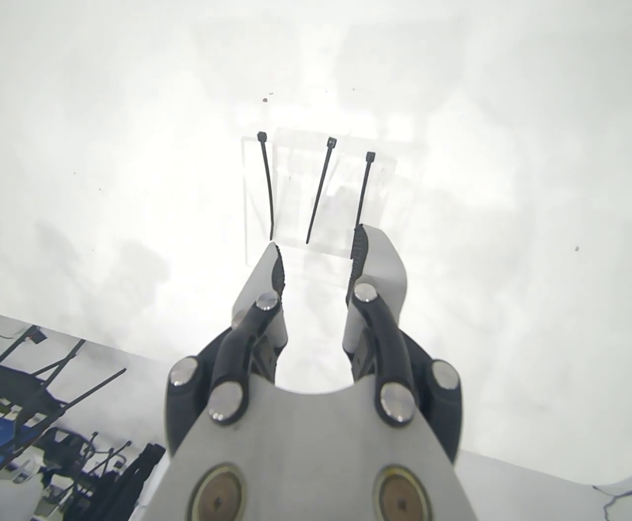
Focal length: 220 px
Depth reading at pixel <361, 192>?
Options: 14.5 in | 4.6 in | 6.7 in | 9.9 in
6.7 in
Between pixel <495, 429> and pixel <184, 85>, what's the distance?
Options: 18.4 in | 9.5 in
18.4 in
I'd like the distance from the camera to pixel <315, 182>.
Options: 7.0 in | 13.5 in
7.0 in
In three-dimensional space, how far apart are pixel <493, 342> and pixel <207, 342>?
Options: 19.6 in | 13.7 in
13.7 in
